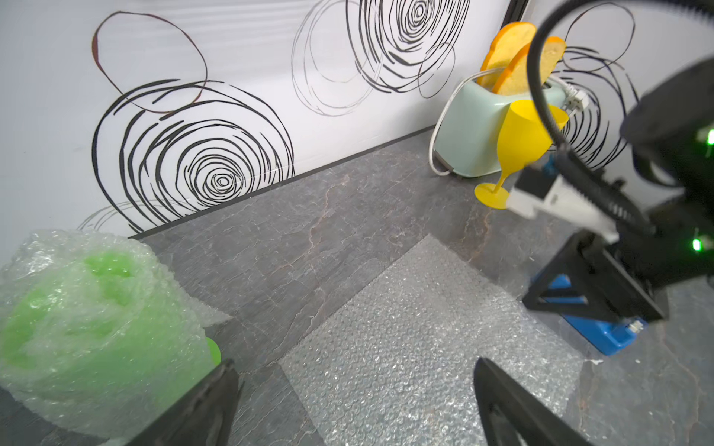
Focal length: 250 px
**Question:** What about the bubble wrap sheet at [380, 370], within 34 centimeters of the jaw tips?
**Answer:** Yes

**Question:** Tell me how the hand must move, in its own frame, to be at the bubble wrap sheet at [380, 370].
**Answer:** 3.2 centimeters right, 19.8 centimeters down and 13.4 centimeters forward

